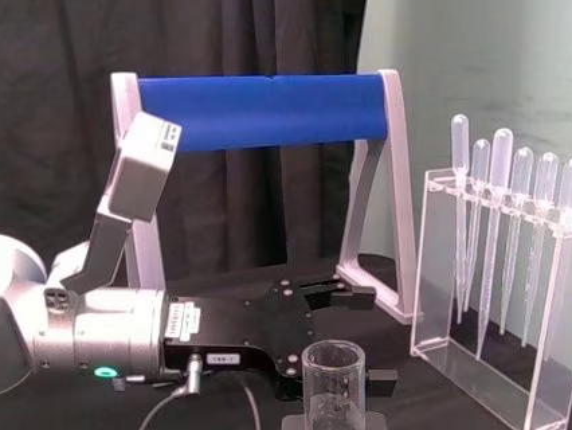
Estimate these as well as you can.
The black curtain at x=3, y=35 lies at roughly 1.06 metres from the camera.
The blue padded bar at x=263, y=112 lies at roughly 0.53 metres from the camera.
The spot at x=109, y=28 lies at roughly 1.10 metres from the camera.
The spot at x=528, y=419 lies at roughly 0.40 metres from the camera.
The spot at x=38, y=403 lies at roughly 0.47 metres from the camera.
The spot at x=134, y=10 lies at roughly 1.09 metres from the camera.
